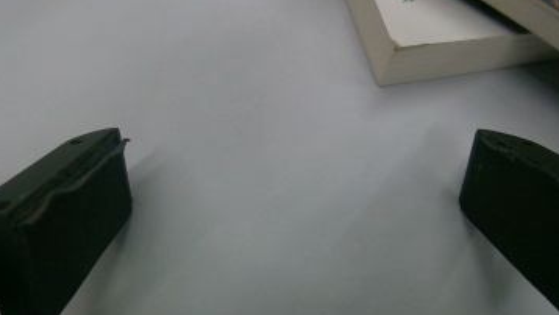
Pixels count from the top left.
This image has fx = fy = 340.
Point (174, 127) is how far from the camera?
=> 103 mm
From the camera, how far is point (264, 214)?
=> 94 mm
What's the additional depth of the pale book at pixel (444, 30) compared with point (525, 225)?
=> 27 mm
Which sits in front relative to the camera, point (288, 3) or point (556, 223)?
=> point (556, 223)
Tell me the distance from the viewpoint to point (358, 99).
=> 108 mm
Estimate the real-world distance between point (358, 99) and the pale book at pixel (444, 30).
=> 31 mm
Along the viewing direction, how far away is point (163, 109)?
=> 105 mm
